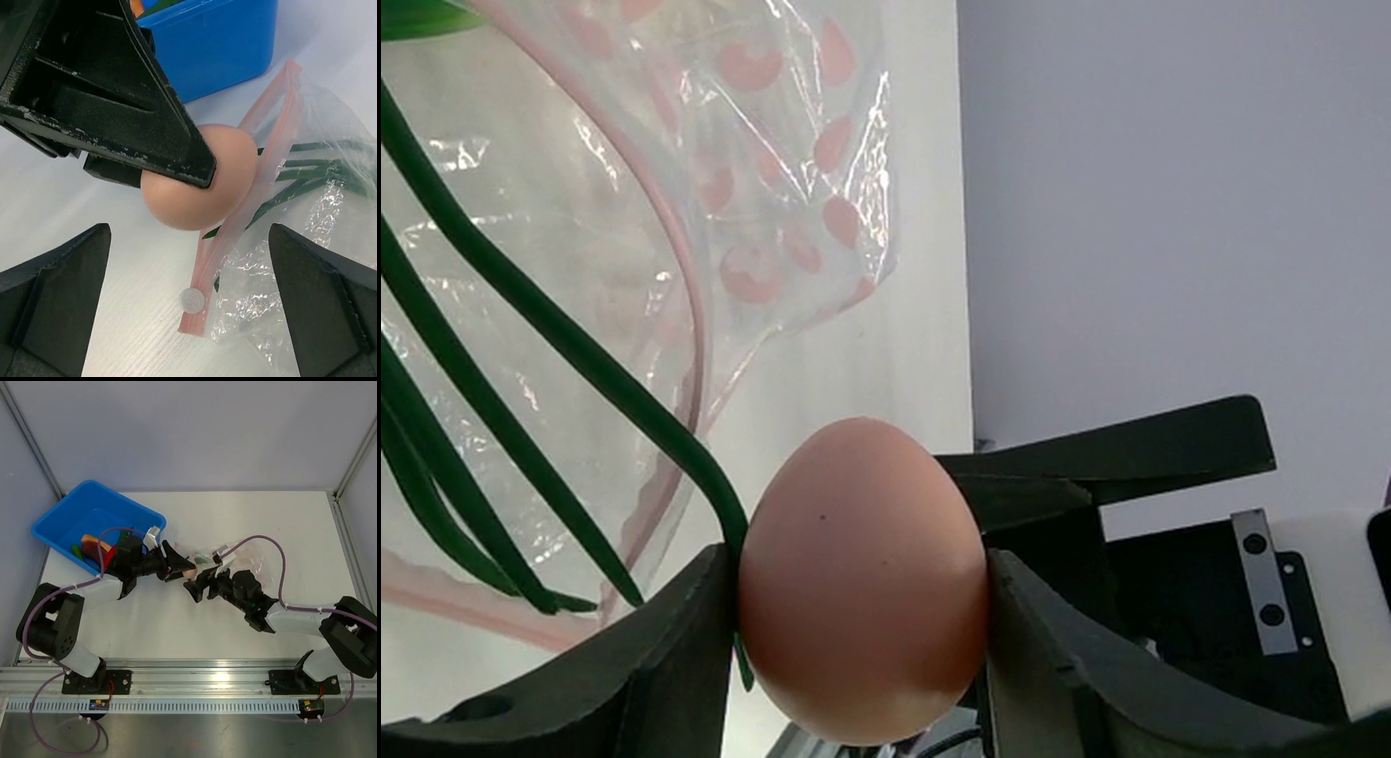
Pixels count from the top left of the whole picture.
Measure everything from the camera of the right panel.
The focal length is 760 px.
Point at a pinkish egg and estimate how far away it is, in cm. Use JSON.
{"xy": [863, 587], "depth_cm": 12.0}
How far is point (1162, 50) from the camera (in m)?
0.612
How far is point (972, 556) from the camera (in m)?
0.131
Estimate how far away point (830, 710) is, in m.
0.125
